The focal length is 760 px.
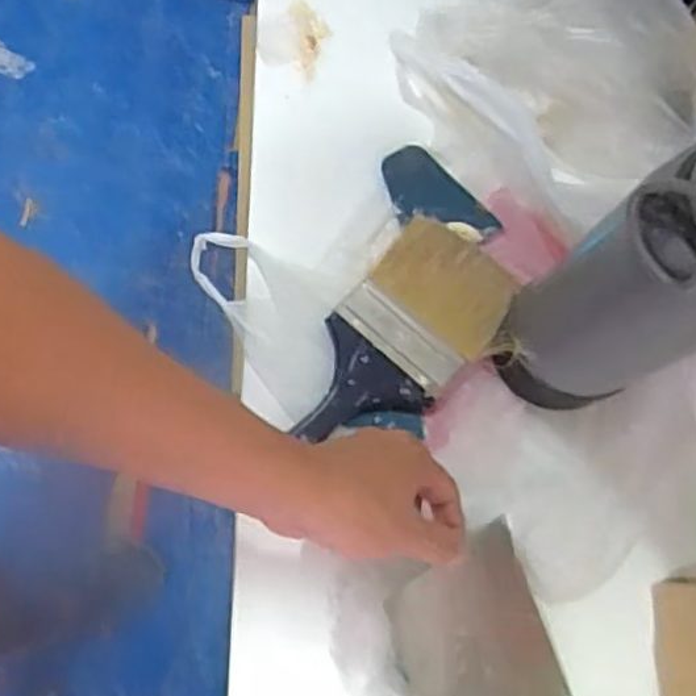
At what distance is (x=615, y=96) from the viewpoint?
595 millimetres

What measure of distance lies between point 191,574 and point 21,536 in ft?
0.899

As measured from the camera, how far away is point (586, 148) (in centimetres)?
63.5

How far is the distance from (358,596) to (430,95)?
1.319 ft

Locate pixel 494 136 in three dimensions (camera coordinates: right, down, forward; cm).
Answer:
(11.1, -17.0, 61.7)

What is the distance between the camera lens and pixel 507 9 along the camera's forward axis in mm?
629

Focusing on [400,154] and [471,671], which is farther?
[400,154]

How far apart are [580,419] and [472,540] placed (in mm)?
134

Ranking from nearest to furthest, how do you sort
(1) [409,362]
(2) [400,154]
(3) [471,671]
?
(3) [471,671]
(1) [409,362]
(2) [400,154]

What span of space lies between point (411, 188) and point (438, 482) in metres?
0.247

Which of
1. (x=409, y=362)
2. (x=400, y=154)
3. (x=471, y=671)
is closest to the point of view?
(x=471, y=671)

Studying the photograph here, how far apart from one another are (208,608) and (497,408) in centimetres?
77.7

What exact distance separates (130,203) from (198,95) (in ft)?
0.853

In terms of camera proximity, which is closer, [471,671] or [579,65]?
[471,671]

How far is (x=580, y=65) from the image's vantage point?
23.20 inches

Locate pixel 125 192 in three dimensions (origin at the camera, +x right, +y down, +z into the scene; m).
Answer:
(-0.436, -0.304, 1.410)

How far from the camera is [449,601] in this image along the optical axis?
51.4 cm

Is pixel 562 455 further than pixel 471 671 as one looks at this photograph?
Yes

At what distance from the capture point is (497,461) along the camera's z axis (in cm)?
57.2

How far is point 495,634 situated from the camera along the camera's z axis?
1.714 feet

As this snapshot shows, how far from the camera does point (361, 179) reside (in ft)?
2.082

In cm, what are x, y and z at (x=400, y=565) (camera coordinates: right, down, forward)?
(2.9, 13.6, 51.1)

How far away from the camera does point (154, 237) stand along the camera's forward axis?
4.624 ft
